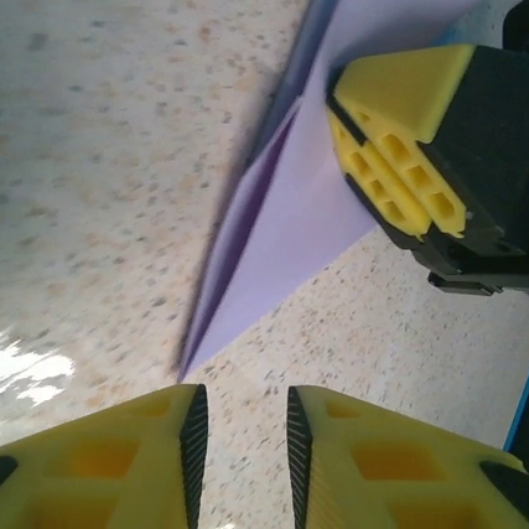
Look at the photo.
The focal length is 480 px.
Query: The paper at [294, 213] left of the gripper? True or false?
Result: false
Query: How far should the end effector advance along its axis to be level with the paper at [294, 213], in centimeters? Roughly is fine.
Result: 10
